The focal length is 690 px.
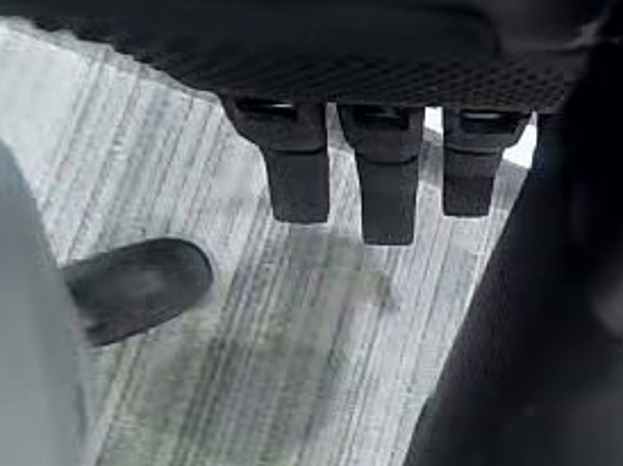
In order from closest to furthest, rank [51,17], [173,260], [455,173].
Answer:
1. [51,17]
2. [455,173]
3. [173,260]

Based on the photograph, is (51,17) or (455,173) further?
(455,173)

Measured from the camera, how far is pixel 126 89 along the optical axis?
2.079 ft

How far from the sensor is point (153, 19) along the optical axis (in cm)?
6.6

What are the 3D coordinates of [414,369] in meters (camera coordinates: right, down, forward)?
(0.099, 0.132, 0.658)

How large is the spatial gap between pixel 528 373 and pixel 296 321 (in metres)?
0.578

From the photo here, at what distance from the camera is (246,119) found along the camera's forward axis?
0.117 metres

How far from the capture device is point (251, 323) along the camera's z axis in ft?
2.080

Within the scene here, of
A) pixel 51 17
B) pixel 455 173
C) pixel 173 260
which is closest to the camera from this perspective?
pixel 51 17

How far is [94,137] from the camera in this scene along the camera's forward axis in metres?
0.626

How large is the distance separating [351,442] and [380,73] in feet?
1.980

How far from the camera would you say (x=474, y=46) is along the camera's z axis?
63 millimetres

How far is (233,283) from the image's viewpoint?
0.634 meters

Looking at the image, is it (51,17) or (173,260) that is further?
(173,260)

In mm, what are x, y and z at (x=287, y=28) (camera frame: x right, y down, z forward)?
(-2, -18, 64)

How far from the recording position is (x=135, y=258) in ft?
1.924

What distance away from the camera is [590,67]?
0.206 feet

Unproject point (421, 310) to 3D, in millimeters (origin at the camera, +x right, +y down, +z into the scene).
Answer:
(107, 76, 665)

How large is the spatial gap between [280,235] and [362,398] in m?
0.169

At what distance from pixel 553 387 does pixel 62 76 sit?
2.034 ft

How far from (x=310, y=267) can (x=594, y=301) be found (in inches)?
23.22
